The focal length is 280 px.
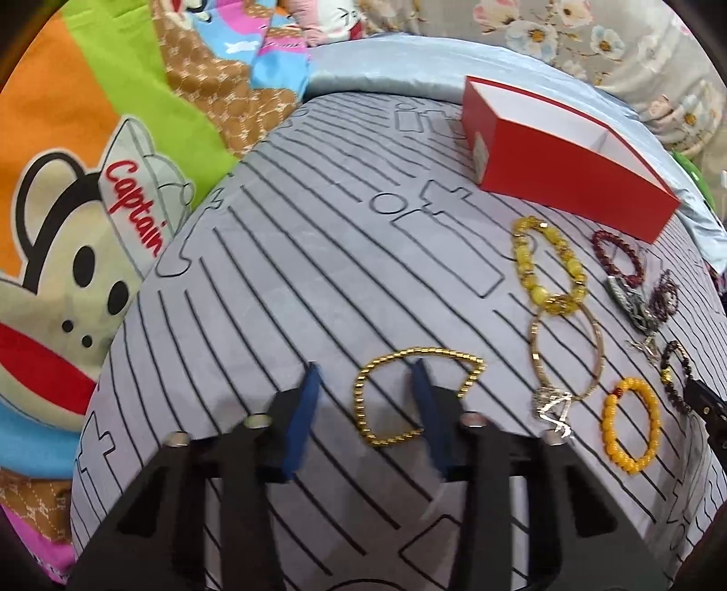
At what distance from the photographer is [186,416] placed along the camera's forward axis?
0.357 feet

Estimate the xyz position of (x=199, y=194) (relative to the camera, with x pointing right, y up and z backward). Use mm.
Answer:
(-145, 89, -205)

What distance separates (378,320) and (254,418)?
0.080m

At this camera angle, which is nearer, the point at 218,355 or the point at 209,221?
the point at 218,355

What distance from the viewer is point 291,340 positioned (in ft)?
0.436

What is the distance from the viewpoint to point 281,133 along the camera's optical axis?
264 mm

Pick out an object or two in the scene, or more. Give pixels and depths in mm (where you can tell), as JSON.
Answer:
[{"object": "gold bead-chain bracelet", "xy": [454, 353]}, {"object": "red open box", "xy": [567, 181], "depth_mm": 165}]

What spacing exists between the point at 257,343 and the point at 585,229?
0.261 m

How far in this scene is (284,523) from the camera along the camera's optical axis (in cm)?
8.5

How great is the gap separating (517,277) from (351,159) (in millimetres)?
164

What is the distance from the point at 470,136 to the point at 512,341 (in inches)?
8.36

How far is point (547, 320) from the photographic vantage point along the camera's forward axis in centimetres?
13.6

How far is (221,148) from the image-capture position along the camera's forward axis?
0.262 meters

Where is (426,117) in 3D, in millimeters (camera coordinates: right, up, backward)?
(78, 220, -290)

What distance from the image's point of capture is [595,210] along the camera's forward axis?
176 millimetres

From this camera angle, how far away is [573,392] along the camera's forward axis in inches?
4.42

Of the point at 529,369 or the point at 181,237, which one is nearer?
the point at 529,369
